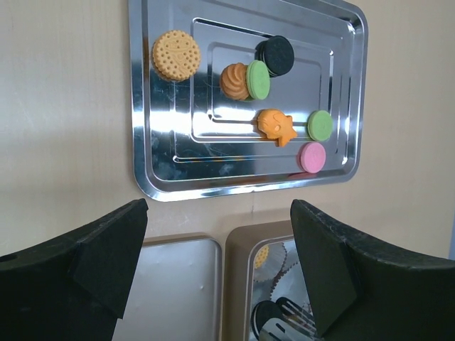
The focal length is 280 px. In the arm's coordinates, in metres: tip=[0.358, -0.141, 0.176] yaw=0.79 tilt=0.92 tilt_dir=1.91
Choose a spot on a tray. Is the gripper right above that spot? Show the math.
Tray: pixel (200, 145)
Spot straight below the gripper: (149, 179)
Offset right in the picture ~ 0.060 m
Offset up in the picture ~ 0.034 m
Picture right, in the arm's axes = (cos(yaw), sin(yaw)) = (cos(0.79), sin(0.79)) = (0.704, 0.710)
Picture up, in the arm's axes = (-sin(yaw), cos(yaw)) = (-0.710, 0.704)
Move = offset right * picture right + offset up * picture up = 0.060 * (0.704, 0.710) + 0.034 * (-0.710, 0.704) = (0.018, 0.067) m
New position = tip + move = (0.358, -0.141) + (0.018, 0.067) = (0.376, -0.074) m
Length of the move = sqrt(0.018**2 + 0.067**2) = 0.069 m
Lined up (within 0.02 m)? 0.069 >= 0.02, so no
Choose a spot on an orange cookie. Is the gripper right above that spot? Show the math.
Orange cookie: pixel (175, 52)
Spot straight below the gripper: (149, 179)
Offset right in the picture ~ 0.028 m
Offset up in the picture ~ 0.126 m
Picture right, in the arm's axes = (cos(yaw), sin(yaw)) = (cos(0.79), sin(0.79)) = (0.704, 0.710)
Picture up, in the arm's axes = (-sin(yaw), cos(yaw)) = (-0.710, 0.704)
Move = offset right * picture right + offset up * picture up = 0.028 * (0.704, 0.710) + 0.126 * (-0.710, 0.704) = (-0.070, 0.109) m
New position = tip + move = (0.358, -0.141) + (-0.070, 0.109) = (0.288, -0.032) m
Length of the move = sqrt((-0.070)**2 + 0.109**2) = 0.130 m
Lined up (within 0.02 m)? 0.130 >= 0.02, so no
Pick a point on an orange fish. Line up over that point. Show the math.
Orange fish: pixel (274, 123)
Spot straight below the gripper: (149, 179)
Offset right in the picture ~ 0.151 m
Offset up in the picture ~ 0.061 m
Picture right, in the arm's axes = (cos(yaw), sin(yaw)) = (cos(0.79), sin(0.79)) = (0.704, 0.710)
Picture up, in the arm's axes = (-sin(yaw), cos(yaw)) = (-0.710, 0.704)
Move = offset right * picture right + offset up * picture up = 0.151 * (0.704, 0.710) + 0.061 * (-0.710, 0.704) = (0.063, 0.150) m
New position = tip + move = (0.358, -0.141) + (0.063, 0.150) = (0.421, 0.009) m
Length of the move = sqrt(0.063**2 + 0.150**2) = 0.163 m
Lined up to begin with (within 0.02 m)? 0.163 >= 0.02, so no
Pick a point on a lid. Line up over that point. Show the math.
Lid: pixel (173, 305)
Spot straight below the gripper: (149, 179)
Offset right in the picture ~ 0.025 m
Offset up in the picture ~ -0.150 m
Picture right, in the arm's axes = (cos(yaw), sin(yaw)) = (cos(0.79), sin(0.79)) = (0.704, 0.710)
Picture up, in the arm's axes = (-sin(yaw), cos(yaw)) = (-0.710, 0.704)
Move = offset right * picture right + offset up * picture up = 0.025 * (0.704, 0.710) + (-0.150) * (-0.710, 0.704) = (0.124, -0.088) m
New position = tip + move = (0.358, -0.141) + (0.124, -0.088) = (0.482, -0.229) m
Length of the move = sqrt(0.124**2 + (-0.088)**2) = 0.152 m
Lined up to begin with (within 0.02 m)? 0.152 >= 0.02, so no
